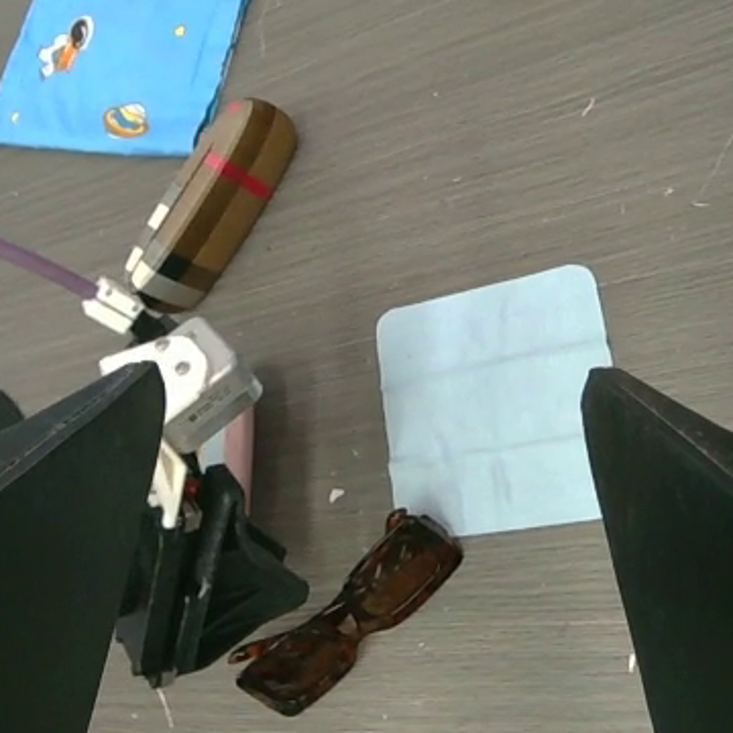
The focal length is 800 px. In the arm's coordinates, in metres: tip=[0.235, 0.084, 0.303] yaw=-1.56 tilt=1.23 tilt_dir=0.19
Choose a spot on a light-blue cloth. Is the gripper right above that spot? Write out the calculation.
Light-blue cloth: at (485, 365)
Spot straight below the gripper: (647, 486)
Gap right in the picture: about -0.081 m
Gap up in the picture: about 0.070 m
Picture right, in the arm's axes = (cos(yaw), sin(yaw)) = (cos(-1.56), sin(-1.56)) = (0.011, -1.000)
Picture up, in the arm's axes = (-sin(yaw), cos(yaw)) = (1.000, 0.011)
Move = gap right * picture right + gap up * picture up = -0.081 * (0.011, -1.000) + 0.070 * (1.000, 0.011) = (0.069, 0.082) m
New position = tip + move = (0.235, 0.084) + (0.069, 0.082) = (0.304, 0.166) m
Length of the move = sqrt(0.069^2 + 0.082^2) = 0.107 m
Lined up (within 0.02 m)? 0.107 >= 0.02, so no
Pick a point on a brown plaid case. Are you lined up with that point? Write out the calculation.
Brown plaid case: at (200, 222)
Spot straight below the gripper: (647, 486)
Gap right in the picture: about -0.252 m
Gap up in the picture: about 0.171 m
Picture right, in the arm's axes = (cos(yaw), sin(yaw)) = (cos(-1.56), sin(-1.56)) = (0.011, -1.000)
Picture up, in the arm's axes = (-sin(yaw), cos(yaw)) = (1.000, 0.011)
Move = gap right * picture right + gap up * picture up = -0.252 * (0.011, -1.000) + 0.171 * (1.000, 0.011) = (0.168, 0.254) m
New position = tip + move = (0.235, 0.084) + (0.168, 0.254) = (0.403, 0.338) m
Length of the move = sqrt(0.168^2 + 0.254^2) = 0.305 m
Lined up (within 0.02 m)? 0.305 >= 0.02, so no
